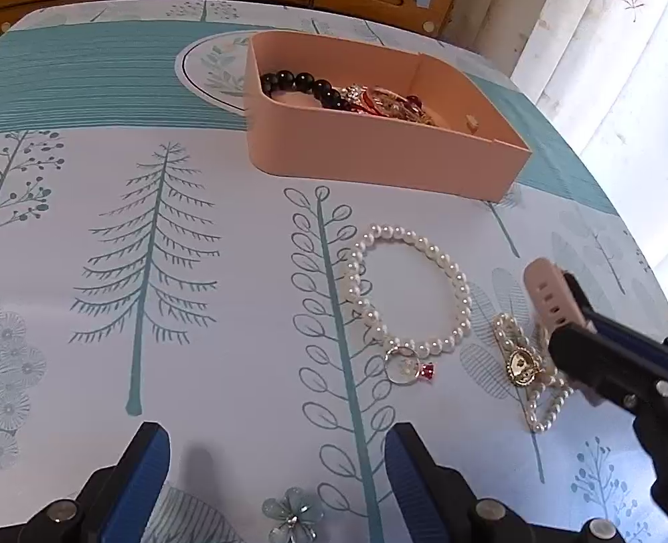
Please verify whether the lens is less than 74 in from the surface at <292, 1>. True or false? true
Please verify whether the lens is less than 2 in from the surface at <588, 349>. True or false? false
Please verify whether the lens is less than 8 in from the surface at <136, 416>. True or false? true
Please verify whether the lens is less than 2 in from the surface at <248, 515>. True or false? false
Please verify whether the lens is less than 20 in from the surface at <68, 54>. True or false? true
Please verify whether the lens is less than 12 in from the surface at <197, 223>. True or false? true
